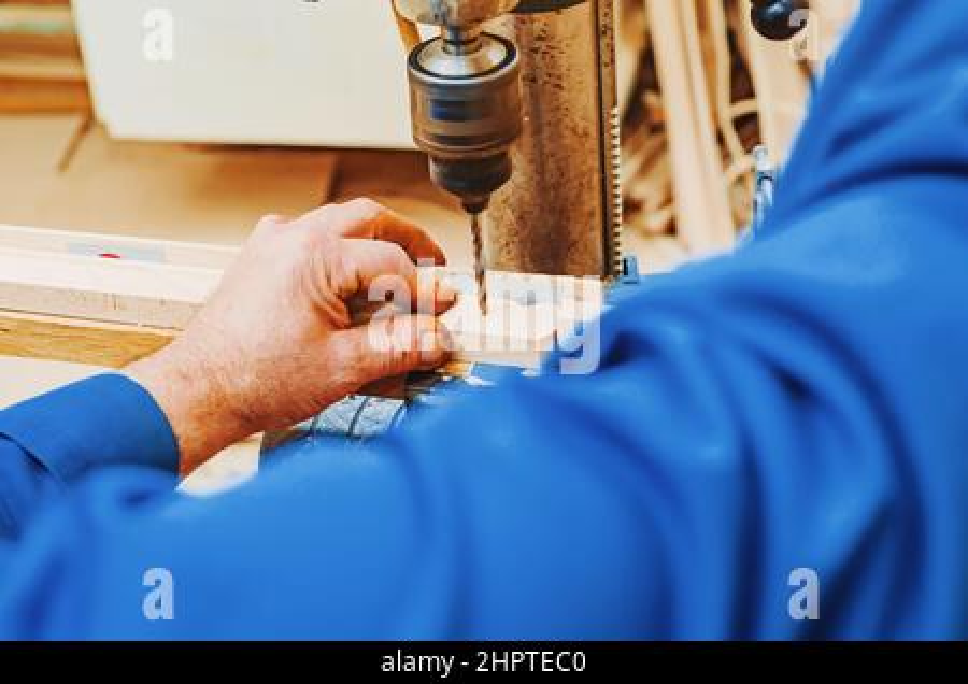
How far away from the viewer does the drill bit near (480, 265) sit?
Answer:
126.0 cm
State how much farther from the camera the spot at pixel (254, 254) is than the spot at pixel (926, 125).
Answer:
50.5 cm
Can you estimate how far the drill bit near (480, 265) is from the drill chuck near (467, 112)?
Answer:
15.5 cm
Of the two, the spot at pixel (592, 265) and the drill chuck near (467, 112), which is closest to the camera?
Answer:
the drill chuck near (467, 112)
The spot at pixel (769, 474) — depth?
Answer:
81.3 cm
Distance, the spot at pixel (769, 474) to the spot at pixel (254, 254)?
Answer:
59.9 cm
